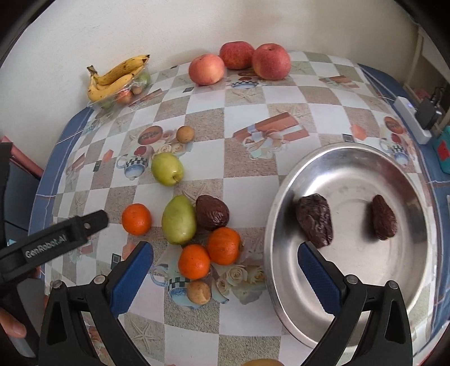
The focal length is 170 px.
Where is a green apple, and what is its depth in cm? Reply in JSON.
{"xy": [167, 168], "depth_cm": 18.8}
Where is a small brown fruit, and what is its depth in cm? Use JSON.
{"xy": [198, 292], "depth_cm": 14.3}
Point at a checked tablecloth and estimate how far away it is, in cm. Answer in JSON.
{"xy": [247, 118], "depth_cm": 22.9}
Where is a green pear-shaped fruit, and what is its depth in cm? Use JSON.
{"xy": [179, 220], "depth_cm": 16.1}
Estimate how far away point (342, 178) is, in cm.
17.2
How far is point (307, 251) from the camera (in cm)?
9.3
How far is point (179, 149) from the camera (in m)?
0.237
